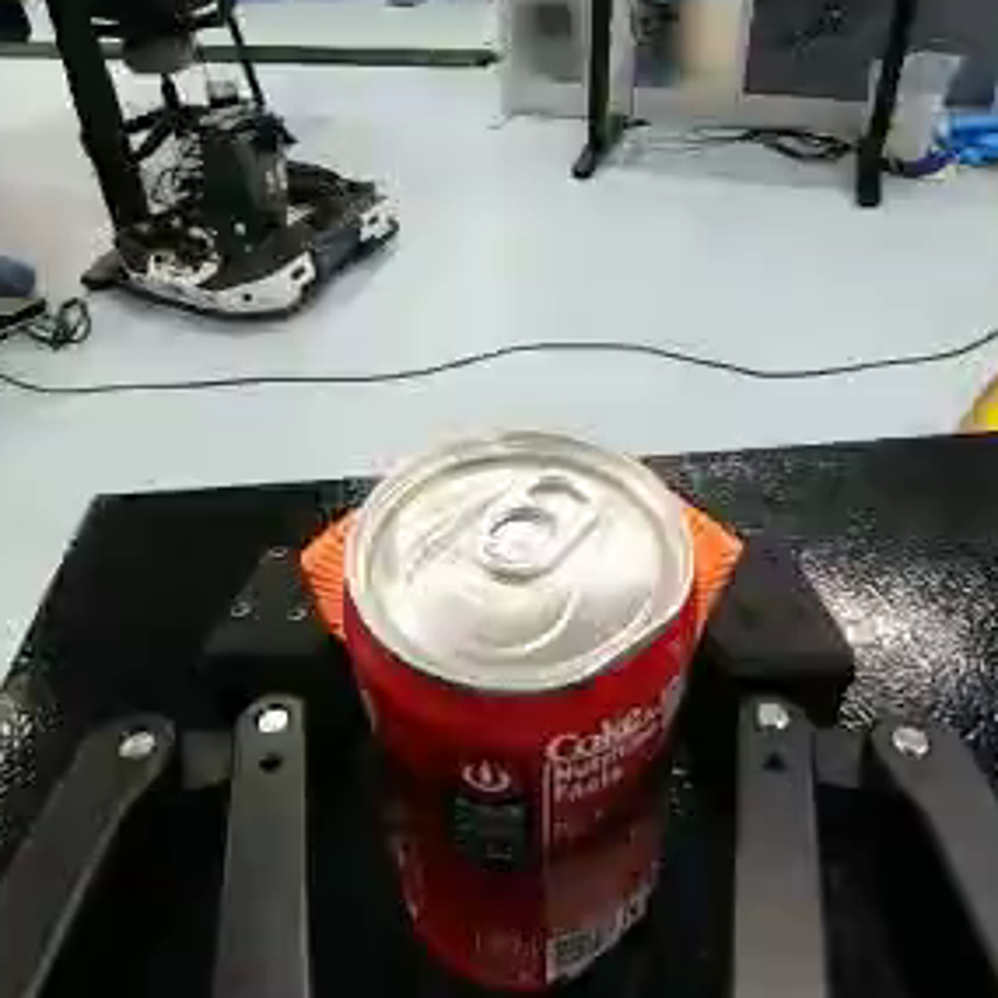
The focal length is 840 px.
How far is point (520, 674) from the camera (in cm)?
12.0
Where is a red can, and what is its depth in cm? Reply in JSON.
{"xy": [520, 569], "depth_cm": 13.3}
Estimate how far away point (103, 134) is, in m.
2.021
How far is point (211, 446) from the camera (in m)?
1.618
